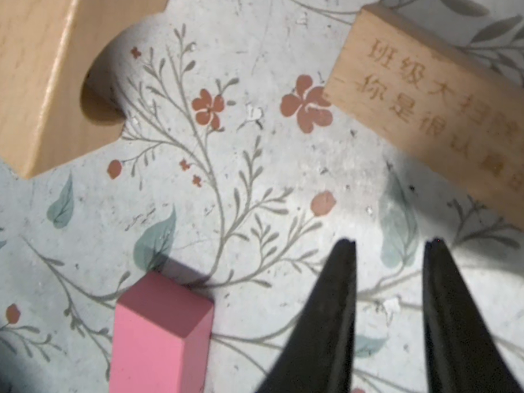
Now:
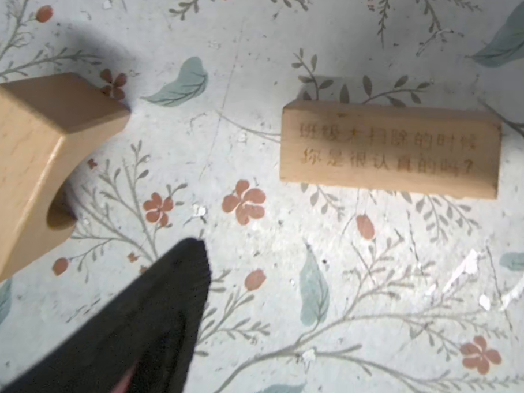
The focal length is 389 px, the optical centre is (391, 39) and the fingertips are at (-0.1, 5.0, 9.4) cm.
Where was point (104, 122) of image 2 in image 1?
out of view
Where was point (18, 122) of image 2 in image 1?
out of view
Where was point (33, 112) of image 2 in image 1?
out of view
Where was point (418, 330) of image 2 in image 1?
out of view
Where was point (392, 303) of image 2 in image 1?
[508, 253]
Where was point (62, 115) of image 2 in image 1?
out of view
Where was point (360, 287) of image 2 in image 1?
[462, 227]
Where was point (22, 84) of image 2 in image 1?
out of view
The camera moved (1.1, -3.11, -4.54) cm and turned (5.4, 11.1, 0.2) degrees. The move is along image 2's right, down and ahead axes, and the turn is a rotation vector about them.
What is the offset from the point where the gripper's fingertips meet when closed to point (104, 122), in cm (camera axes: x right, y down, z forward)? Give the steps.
Match in image 1: out of view, so can't triangulate
Estimated depth: about 14.1 cm
Right of the camera: about -10.4 cm
Down from the camera: about 2.8 cm
From the fingertips = (right, down, depth) - fingertips = (-10.4, 2.8, 14.1) - (-0.1, 5.0, 9.4) = (-10.3, -2.2, 4.7) cm
If I closed now, would that point be between the fingertips? no
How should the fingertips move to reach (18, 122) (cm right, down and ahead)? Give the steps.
Match in image 1: out of view, so can't triangulate
Estimated depth: about 12.6 cm
Right of the camera: about -12.1 cm
Down from the camera: about 2.5 cm
From the fingertips = (right, down, depth) - fingertips = (-12.1, 2.5, 12.6) - (-0.1, 5.0, 9.4) = (-12.0, -2.5, 3.2) cm
If I closed now, would that point be between the fingertips? no
